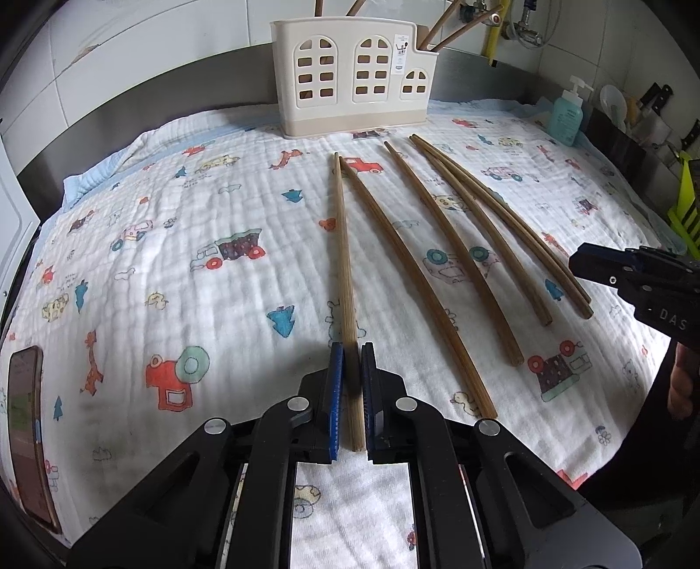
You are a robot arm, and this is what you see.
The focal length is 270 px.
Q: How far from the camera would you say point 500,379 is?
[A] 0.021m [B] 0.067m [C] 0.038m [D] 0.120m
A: [D]
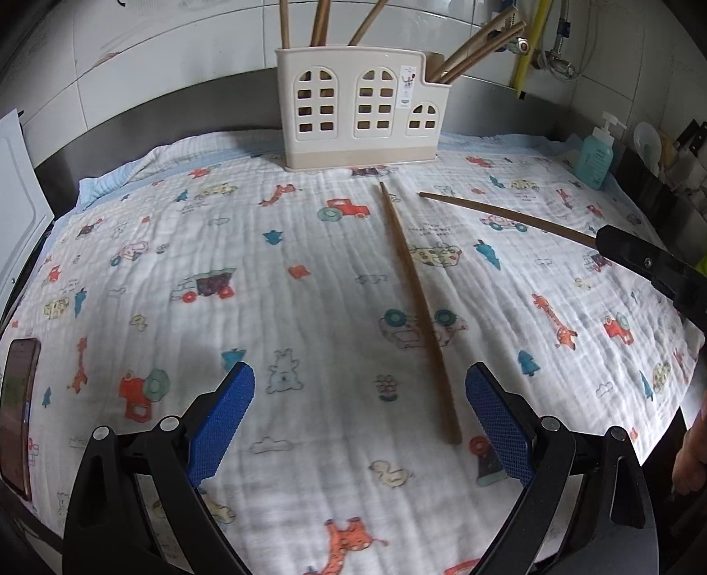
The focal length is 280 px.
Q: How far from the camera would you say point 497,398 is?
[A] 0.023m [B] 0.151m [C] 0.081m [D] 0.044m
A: [C]
